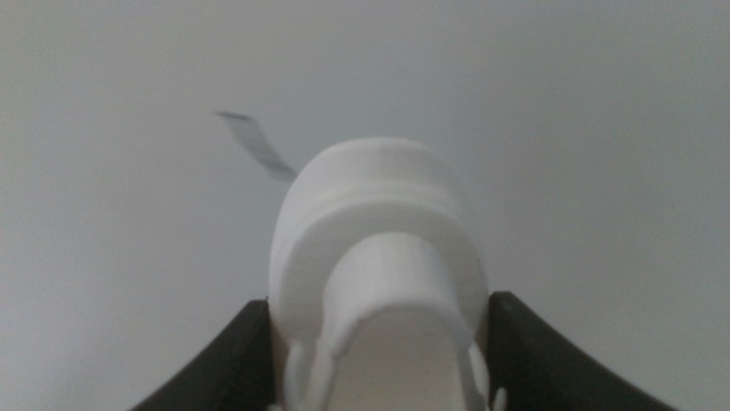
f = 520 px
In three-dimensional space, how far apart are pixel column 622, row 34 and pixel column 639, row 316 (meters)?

0.124 meters.

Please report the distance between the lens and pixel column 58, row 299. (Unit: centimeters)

20.0 centimeters.

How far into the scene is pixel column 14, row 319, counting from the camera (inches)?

7.9 inches.

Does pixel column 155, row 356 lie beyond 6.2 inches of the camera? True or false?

True.

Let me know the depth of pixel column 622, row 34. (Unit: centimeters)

19.6 centimeters.

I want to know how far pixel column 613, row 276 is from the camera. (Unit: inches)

9.0 inches.

